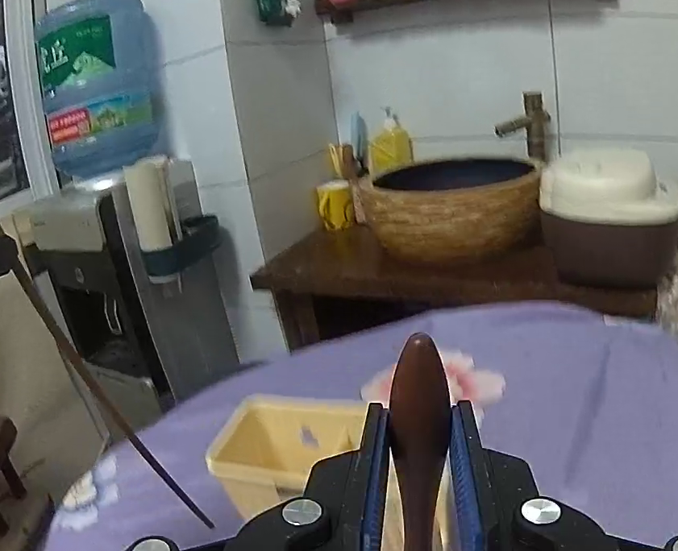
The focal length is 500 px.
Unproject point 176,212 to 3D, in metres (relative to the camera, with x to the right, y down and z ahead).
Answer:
(-0.325, -0.125, 0.946)

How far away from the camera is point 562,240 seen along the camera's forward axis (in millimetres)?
712

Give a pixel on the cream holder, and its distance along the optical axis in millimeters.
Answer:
(288, 455), 346 millimeters

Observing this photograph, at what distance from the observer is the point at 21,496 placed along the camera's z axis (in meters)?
0.630

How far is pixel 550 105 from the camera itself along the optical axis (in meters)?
1.046

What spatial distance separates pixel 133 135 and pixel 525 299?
2.780 feet

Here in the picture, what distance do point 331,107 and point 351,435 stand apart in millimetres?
1130

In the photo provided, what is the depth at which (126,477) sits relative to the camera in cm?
50.2

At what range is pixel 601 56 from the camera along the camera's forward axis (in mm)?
940

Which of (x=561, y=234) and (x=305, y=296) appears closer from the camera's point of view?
(x=561, y=234)

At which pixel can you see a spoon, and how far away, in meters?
(418,465), 0.112 meters

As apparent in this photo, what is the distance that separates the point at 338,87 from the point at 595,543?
4.419ft

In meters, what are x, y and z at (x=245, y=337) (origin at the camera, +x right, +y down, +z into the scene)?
(-0.240, 0.154, 1.246)

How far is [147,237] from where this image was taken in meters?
0.932

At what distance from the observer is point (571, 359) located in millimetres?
537

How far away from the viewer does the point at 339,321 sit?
1.108 metres

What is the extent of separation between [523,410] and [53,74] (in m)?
1.048

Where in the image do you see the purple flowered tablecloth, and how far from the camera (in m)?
(618, 440), 0.406 m

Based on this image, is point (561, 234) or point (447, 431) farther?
point (561, 234)

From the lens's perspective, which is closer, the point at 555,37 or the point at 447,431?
the point at 447,431
